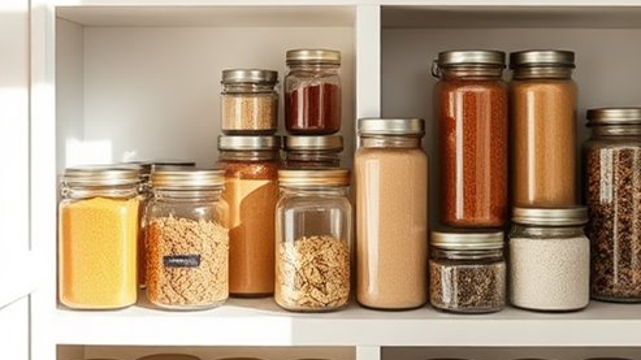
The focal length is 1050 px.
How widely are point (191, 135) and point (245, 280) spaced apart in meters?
0.28

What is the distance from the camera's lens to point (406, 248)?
4.35ft

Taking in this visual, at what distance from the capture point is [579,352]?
157 cm

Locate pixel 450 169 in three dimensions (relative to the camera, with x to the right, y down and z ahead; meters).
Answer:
(0.17, -0.01, 1.36)

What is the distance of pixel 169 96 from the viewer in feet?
5.22

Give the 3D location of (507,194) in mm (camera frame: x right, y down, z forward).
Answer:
(247, 19, 1371)

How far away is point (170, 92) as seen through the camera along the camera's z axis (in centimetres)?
159

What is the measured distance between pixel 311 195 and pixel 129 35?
443 millimetres

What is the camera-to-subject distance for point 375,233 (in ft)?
4.33

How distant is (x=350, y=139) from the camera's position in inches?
62.6

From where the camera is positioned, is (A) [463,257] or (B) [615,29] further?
(B) [615,29]

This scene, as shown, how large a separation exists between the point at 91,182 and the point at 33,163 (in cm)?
8

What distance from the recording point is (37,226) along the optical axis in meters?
1.34

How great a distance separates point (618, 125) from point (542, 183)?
0.42 feet

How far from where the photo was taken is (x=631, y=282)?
4.42 feet

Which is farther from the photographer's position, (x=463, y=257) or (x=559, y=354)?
(x=559, y=354)

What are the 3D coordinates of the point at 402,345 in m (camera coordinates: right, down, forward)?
(0.10, 0.20, 1.28)

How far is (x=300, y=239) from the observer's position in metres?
1.32

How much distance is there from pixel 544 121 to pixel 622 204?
0.15 m

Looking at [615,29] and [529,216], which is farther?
[615,29]

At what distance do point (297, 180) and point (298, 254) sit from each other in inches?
3.7
